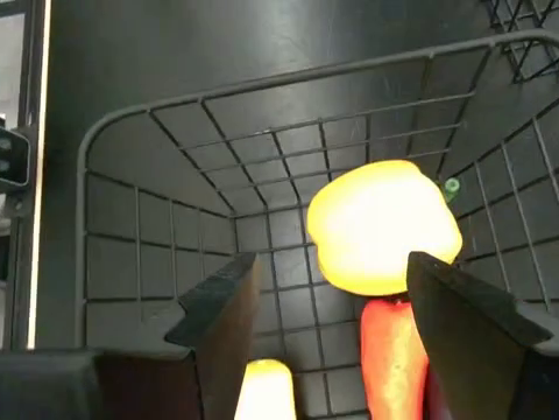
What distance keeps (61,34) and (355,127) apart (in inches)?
11.38

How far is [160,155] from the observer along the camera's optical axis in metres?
0.311

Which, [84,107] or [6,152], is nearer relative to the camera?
[6,152]

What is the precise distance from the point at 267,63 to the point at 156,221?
154 mm

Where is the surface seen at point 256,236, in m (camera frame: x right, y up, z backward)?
(-0.016, -0.019, -0.280)

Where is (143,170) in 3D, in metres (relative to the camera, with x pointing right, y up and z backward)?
(-0.107, 0.031, -0.311)

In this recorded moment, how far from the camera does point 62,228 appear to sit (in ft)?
1.029

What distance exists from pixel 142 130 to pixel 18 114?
0.118m

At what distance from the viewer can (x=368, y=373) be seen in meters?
0.214

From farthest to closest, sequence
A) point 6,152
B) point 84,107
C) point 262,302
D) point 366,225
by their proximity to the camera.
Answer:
1. point 84,107
2. point 6,152
3. point 262,302
4. point 366,225

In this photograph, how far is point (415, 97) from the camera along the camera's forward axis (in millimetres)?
282

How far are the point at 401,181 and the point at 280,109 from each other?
14.0cm

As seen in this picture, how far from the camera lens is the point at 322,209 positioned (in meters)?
0.204

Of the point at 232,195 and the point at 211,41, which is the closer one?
the point at 232,195

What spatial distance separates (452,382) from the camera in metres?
0.080

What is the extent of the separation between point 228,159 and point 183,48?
0.374ft

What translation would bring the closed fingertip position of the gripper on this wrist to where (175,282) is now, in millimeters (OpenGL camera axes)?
(-75, -22, -104)

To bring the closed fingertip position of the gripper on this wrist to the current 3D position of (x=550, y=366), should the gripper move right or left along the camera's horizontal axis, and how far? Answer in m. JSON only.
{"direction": "right", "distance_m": 0.021}

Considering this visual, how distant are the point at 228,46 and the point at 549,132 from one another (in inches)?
10.20

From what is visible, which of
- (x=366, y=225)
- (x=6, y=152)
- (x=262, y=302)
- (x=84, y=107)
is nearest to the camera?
(x=366, y=225)

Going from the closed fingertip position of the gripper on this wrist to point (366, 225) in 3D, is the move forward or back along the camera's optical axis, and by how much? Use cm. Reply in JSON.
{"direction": "forward", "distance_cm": 8.4}

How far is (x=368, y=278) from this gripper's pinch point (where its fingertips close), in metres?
0.092

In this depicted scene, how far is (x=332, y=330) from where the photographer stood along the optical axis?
255mm

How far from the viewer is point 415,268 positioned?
0.326 feet

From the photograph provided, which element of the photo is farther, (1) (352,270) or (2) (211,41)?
(2) (211,41)

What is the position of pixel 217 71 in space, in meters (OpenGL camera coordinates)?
(-0.051, 0.115, -0.320)

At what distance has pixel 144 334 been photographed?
6.4 centimetres
